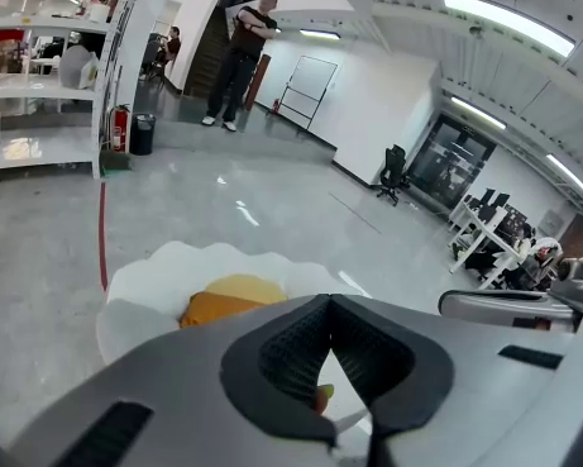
Do you have the person in sight?

yes

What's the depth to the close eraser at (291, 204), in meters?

not in this picture

In three-dimensional space, how far apart are the point at (218, 194) and the point at (296, 228), in meters?

0.72

Can you measure the point at (468, 60) to the point at (426, 303), in meters?

3.48

